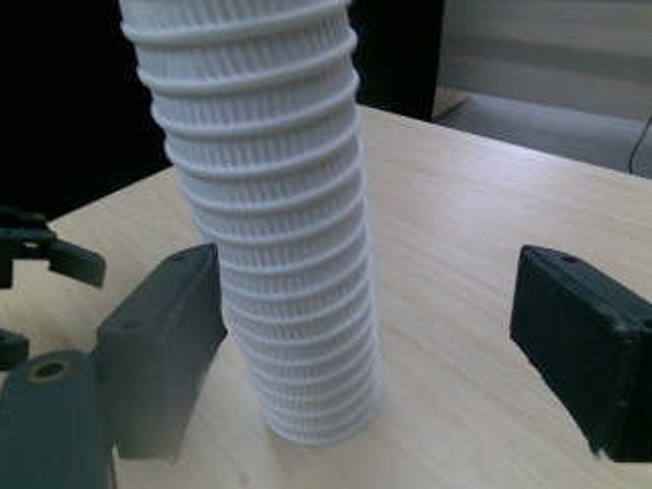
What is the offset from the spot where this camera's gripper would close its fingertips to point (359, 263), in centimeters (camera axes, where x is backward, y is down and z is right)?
(-8.7, 0.2, 0.6)

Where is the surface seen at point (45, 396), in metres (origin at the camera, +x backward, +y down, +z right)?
(-0.057, 0.020, -0.036)

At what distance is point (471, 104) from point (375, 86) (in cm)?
106.3

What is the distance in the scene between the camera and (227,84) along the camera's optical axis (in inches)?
5.42

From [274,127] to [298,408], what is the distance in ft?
0.51

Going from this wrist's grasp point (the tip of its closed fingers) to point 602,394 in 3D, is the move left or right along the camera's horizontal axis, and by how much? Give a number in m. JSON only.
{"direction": "right", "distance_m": 0.037}

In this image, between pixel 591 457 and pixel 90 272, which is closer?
pixel 591 457

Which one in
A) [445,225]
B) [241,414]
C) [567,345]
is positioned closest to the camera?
[567,345]

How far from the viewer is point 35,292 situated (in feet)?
1.34

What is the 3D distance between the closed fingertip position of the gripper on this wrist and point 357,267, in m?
0.09

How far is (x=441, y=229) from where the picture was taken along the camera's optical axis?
0.41 metres

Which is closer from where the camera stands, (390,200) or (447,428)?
(447,428)

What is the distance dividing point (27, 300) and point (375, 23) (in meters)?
1.11

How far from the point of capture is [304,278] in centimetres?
18.4

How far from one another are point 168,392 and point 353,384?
0.583ft

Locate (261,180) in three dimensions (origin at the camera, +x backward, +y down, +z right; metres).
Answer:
(-0.156, -0.023, -0.023)

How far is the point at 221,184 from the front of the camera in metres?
0.16

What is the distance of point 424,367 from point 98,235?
1.211ft

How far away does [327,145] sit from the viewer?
15.8cm

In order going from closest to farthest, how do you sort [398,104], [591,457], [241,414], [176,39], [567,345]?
[567,345]
[176,39]
[591,457]
[241,414]
[398,104]

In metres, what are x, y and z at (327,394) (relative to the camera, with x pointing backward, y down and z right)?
(-0.230, 0.078, 0.001)

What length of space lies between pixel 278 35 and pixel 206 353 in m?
0.10

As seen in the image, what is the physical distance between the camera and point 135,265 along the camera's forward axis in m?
0.42

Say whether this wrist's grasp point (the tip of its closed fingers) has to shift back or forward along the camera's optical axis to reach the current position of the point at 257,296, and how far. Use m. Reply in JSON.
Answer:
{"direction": "forward", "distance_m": 0.076}

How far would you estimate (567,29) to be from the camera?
1.37 m

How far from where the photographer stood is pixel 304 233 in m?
0.17

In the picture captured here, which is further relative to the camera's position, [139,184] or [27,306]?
[139,184]
